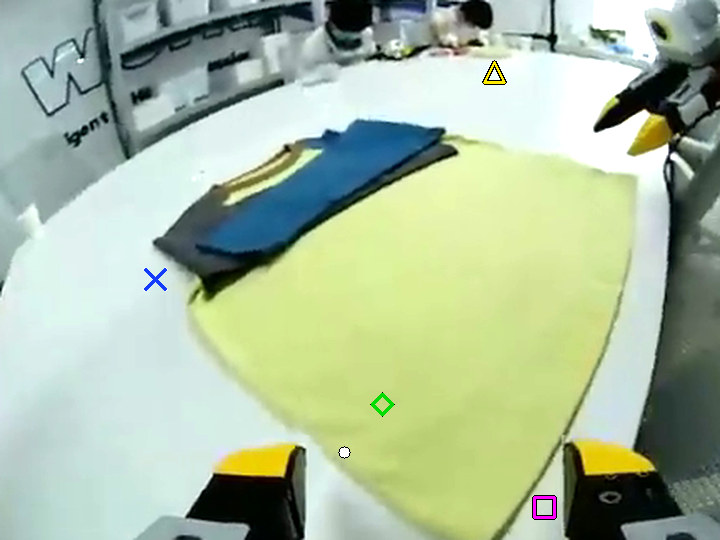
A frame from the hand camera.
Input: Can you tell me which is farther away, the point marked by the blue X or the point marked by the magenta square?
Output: The point marked by the blue X is deeper.
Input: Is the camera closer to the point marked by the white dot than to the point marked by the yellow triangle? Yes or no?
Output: Yes
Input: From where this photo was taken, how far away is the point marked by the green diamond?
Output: Depth: 0.161 m.
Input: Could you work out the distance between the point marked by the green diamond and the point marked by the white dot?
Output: Just about 0.030 m.
